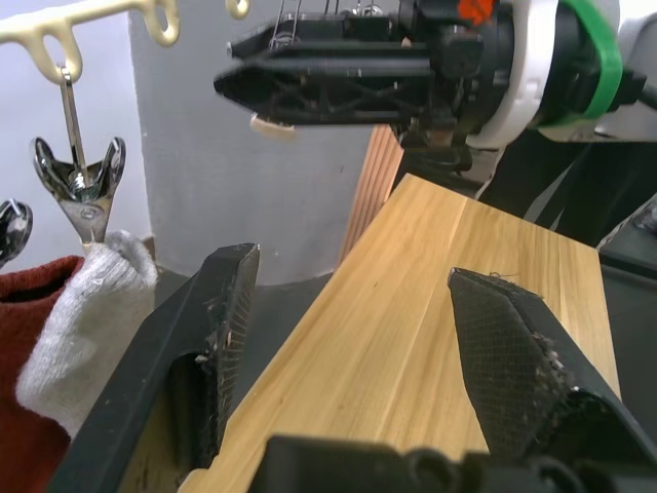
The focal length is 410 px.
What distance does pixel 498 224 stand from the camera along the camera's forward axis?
0.585 metres

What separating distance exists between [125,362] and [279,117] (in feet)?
0.338

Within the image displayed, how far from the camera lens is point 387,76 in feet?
0.441

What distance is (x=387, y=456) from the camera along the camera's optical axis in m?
0.047

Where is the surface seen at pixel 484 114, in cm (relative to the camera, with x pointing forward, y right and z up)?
(15.2, 5.9, 4.9)

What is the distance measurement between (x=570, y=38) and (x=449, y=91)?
0.149ft

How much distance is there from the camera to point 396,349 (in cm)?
38.8

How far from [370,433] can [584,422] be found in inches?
11.18

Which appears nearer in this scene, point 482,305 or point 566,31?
point 482,305

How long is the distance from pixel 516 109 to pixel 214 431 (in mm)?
143

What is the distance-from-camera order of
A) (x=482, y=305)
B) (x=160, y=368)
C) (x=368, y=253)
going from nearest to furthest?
(x=160, y=368) → (x=482, y=305) → (x=368, y=253)

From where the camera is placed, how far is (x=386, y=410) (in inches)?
13.26

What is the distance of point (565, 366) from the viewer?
63 millimetres

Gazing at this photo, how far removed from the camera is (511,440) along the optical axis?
0.071 m

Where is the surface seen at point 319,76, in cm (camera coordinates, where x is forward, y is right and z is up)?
(13.0, -0.3, 5.4)

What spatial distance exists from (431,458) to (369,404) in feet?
1.022

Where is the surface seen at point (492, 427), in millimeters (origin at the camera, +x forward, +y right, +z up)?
(77, 32, -36)

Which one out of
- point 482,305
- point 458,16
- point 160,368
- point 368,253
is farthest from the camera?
point 368,253

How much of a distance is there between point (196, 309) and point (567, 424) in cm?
6.2

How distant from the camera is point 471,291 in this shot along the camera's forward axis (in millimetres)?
94

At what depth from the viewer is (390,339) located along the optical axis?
397 millimetres

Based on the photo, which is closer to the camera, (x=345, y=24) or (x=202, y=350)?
(x=202, y=350)
